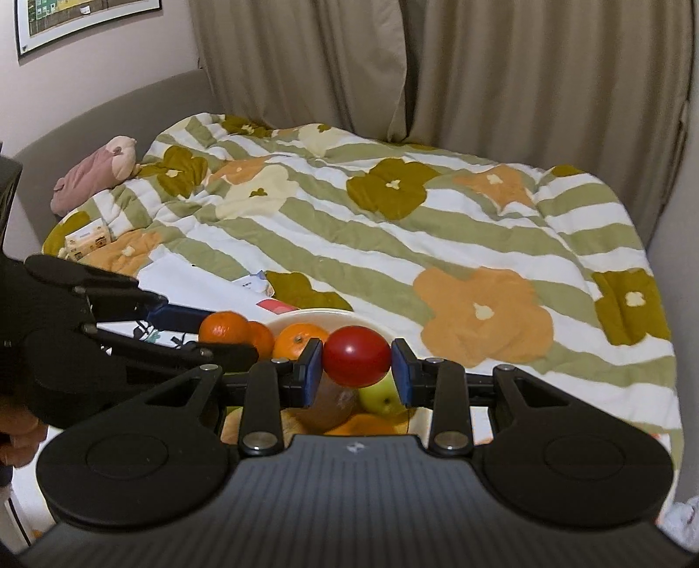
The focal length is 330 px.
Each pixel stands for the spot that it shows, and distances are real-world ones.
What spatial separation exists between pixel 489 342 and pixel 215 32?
174.0 cm

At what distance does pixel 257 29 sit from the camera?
1134 mm

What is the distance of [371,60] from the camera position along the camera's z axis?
3.071 feet

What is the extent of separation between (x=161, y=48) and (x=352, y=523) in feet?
6.046

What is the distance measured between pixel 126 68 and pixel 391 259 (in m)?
1.488

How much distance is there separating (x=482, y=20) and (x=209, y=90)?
4.397 feet

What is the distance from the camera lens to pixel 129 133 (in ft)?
3.394

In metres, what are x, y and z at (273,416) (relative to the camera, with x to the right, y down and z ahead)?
(-0.018, 0.033, 0.067)

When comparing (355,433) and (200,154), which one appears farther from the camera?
(200,154)

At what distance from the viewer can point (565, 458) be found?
4.4cm

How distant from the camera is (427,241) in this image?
2.355 feet

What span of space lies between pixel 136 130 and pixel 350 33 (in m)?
0.951

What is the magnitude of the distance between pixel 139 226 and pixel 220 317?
0.928 m

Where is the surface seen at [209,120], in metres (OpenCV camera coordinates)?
(-0.640, -0.661, 1.235)

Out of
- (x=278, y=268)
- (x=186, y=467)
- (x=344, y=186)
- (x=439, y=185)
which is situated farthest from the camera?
(x=344, y=186)

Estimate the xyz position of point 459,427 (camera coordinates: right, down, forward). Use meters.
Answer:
(0.023, 0.034, 0.061)

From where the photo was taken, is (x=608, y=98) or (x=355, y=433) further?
(x=608, y=98)

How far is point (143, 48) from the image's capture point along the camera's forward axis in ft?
3.398

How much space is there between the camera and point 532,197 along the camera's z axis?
87.8 cm

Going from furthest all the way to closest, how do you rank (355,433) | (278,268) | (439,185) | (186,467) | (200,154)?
(200,154)
(439,185)
(278,268)
(355,433)
(186,467)

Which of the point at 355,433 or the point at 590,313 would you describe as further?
the point at 590,313

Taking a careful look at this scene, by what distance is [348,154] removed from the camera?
1.070 metres

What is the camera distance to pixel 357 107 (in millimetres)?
1126
